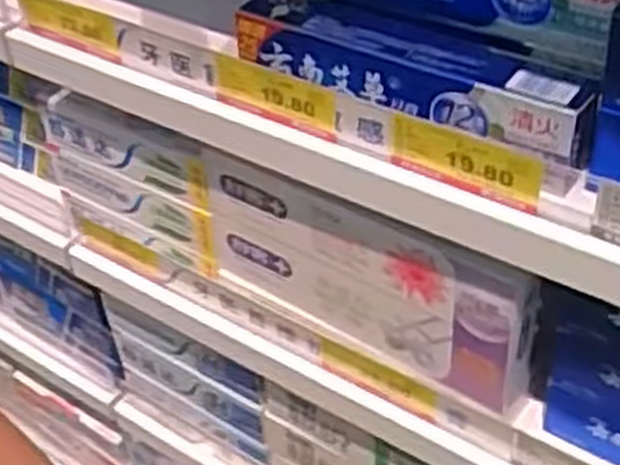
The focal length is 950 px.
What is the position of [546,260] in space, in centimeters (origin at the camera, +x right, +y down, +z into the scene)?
(12.6, 1.4, 51.2)

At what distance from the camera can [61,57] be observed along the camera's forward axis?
2.201 feet

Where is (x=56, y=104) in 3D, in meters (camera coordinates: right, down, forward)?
(-0.205, -0.104, 0.756)

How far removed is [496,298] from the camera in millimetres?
582

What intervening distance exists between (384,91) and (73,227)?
1.275 feet

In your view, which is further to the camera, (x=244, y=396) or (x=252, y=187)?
(x=244, y=396)

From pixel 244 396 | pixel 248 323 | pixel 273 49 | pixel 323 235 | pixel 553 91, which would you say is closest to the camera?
pixel 553 91

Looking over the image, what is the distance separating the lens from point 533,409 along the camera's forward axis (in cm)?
69.5

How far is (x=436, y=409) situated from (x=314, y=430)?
150mm

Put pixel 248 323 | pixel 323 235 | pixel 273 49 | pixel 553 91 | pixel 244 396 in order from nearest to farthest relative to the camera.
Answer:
pixel 553 91 → pixel 273 49 → pixel 323 235 → pixel 248 323 → pixel 244 396

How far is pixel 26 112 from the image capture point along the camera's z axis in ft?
2.833

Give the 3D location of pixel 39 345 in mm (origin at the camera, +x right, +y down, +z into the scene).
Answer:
(-297, 123, 1047)

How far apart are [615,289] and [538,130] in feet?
0.298

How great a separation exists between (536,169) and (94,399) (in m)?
0.663

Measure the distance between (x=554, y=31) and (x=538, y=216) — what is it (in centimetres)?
10.4

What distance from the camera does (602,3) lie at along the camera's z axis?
1.631 feet

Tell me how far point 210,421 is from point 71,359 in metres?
0.202

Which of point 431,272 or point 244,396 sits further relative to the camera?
point 244,396

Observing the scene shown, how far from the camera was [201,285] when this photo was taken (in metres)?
0.772

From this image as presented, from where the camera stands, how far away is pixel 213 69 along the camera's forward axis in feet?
1.959

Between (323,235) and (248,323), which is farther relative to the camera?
(248,323)

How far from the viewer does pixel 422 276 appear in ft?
1.992

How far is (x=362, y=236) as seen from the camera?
0.619 m
